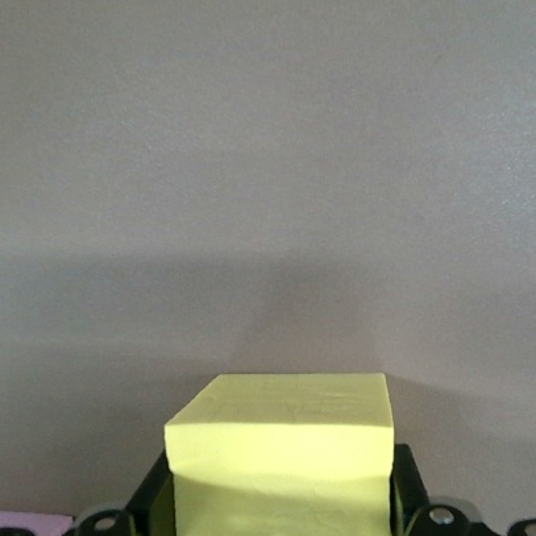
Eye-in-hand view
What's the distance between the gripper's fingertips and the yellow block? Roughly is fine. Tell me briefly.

Distance from the claw tips to the yellow block is estimated at 39 mm.

